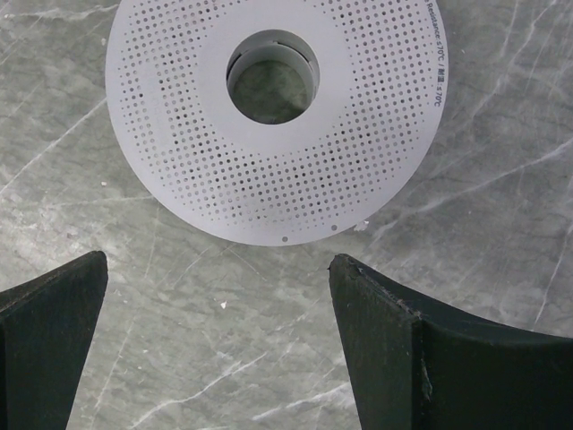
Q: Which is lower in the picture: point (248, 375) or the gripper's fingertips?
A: point (248, 375)
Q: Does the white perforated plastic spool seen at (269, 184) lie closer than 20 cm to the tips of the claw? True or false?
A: true
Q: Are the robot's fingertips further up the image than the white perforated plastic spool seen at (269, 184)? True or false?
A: false
